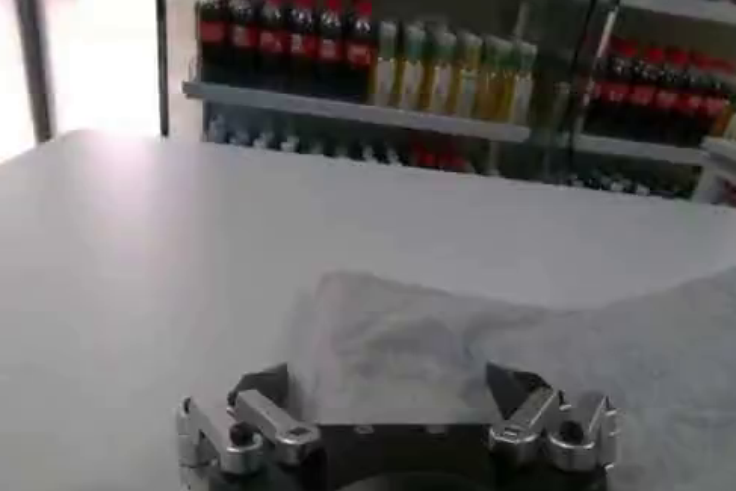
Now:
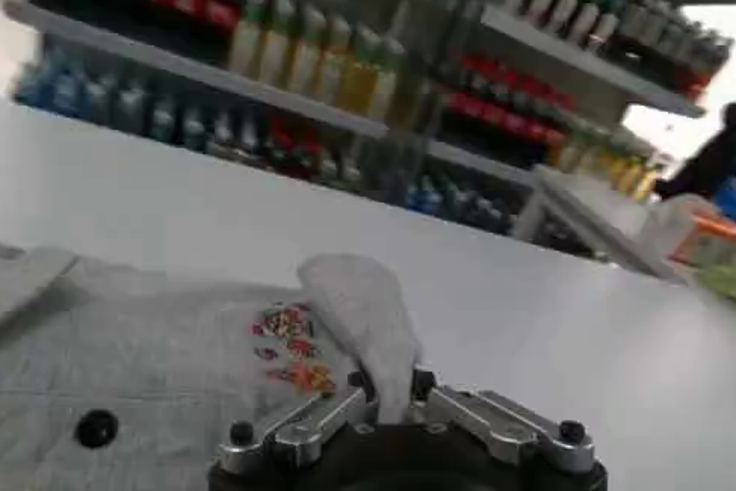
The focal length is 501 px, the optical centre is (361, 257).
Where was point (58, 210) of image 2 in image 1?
[330, 222]
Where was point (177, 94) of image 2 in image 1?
[327, 137]
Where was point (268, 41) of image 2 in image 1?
[404, 69]
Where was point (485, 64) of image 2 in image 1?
[628, 46]
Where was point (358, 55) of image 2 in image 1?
[492, 64]
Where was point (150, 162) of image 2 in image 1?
[372, 178]
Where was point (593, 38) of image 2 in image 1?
out of view
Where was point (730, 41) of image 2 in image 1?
out of view
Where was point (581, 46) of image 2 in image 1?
out of view
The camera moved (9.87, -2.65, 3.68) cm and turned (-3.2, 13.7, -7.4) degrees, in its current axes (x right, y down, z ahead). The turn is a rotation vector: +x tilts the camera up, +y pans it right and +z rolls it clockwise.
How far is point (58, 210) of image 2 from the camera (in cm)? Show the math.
Match in image 1: (330, 222)
Lens distortion: small
With the camera's turn undone = (330, 222) rotated by (3.2, -13.7, 7.4) degrees = (212, 180)
Shift in x = 212 − 58 = 154 px
Pixels from centre = 212 − 361 = -149 px
Depth = (focal length × move right − pixels from centre × move ahead) / shift = (501 × 9.87 − (-149) × 3.68) / 154 = (4944.87 − (-548.32)) / 154 = 5493.19 / 154 = 35.7 cm
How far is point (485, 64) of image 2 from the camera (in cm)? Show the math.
Match in image 1: (628, 46)
Lens distortion: small
With the camera's turn undone = (628, 46) rotated by (3.2, -13.7, 7.4) degrees = (517, 61)
Shift in x = 517 − 485 = 32 px
Pixels from centre = 517 − 361 = 156 px
Depth = (focal length × move right − pixels from centre × move ahead) / shift = (501 × 9.87 − 156 × 3.68) / 32 = (4944.87 − 574.08) / 32 = 4370.79 / 32 = 136.6 cm
